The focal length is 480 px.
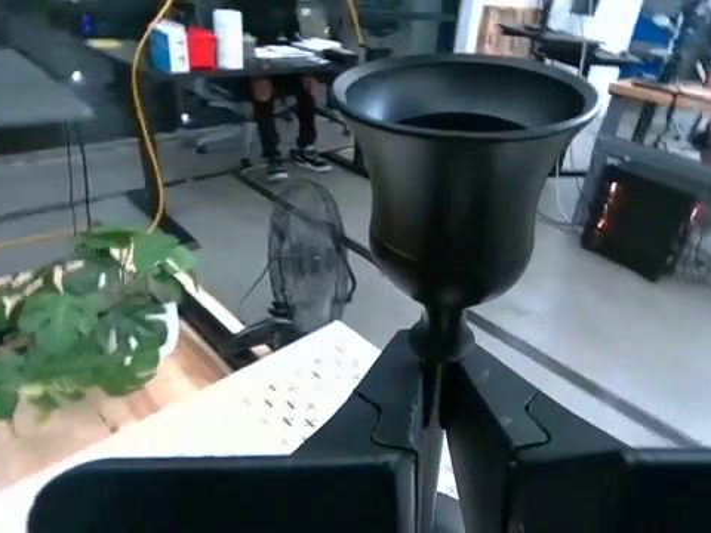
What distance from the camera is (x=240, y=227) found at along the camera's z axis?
243.7 centimetres

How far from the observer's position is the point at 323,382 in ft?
0.87

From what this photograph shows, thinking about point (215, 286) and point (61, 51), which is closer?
point (215, 286)

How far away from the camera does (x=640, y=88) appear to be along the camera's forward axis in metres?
2.17

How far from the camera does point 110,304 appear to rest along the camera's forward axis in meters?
0.43

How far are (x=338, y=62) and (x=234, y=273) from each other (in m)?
1.21

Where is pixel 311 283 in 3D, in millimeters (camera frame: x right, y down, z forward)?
(-141, 57, 1596)

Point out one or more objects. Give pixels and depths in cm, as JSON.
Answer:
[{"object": "black candlestick", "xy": [461, 176], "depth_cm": 6.7}]

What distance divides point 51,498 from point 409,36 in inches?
183.19

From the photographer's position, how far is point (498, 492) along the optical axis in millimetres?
62

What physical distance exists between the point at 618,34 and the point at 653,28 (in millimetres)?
207

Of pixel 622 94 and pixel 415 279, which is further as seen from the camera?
pixel 622 94

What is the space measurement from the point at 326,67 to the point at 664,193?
1709 millimetres

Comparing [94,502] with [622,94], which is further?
[622,94]

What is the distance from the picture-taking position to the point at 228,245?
2.27m

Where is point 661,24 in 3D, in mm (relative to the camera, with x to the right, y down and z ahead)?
(1684, -1336, 2501)

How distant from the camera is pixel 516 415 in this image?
6.5 centimetres

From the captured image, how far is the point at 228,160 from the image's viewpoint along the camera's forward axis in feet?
10.42
